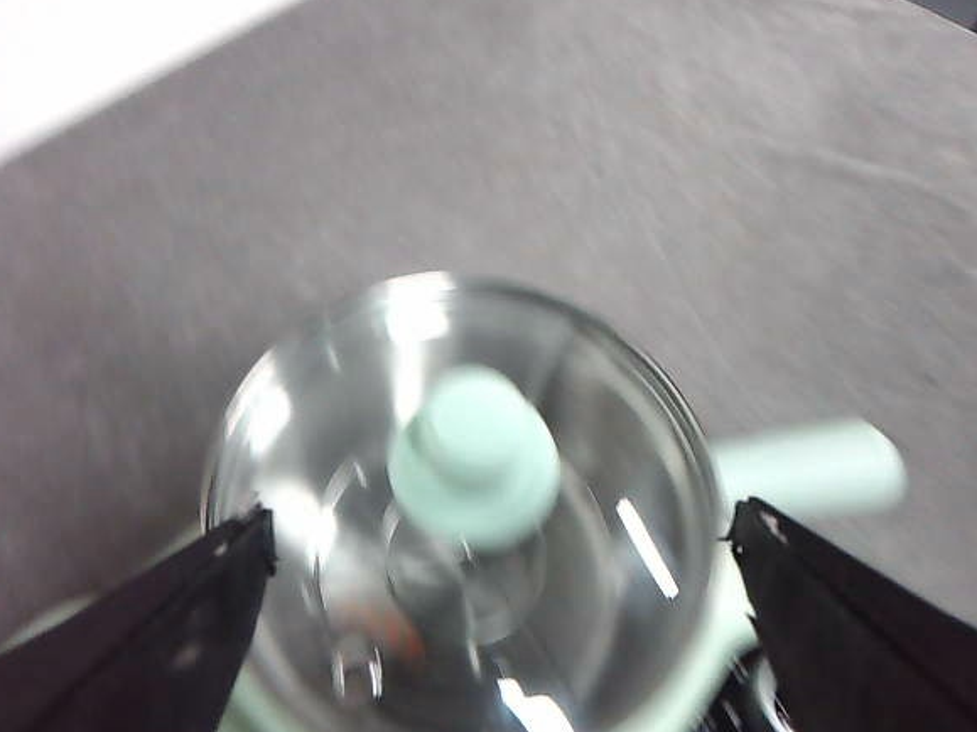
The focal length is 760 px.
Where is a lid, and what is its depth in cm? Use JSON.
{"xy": [480, 471], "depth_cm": 20.4}
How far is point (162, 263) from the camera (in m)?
0.46
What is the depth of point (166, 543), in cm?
36.3
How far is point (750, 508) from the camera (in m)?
0.11
